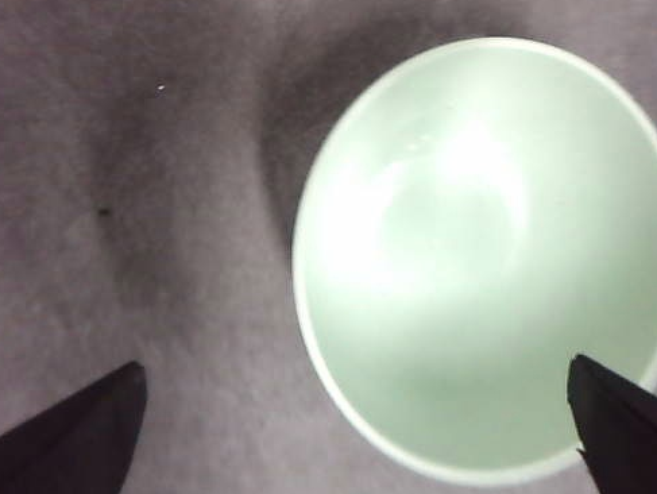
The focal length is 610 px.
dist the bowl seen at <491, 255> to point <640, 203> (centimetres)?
5.7 cm
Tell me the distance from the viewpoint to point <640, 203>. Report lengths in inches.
8.4 in
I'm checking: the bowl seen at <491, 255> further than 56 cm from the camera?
nope
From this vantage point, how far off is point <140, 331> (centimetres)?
22.0 cm
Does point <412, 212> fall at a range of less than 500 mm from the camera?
yep
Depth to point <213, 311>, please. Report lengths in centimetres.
22.5 cm
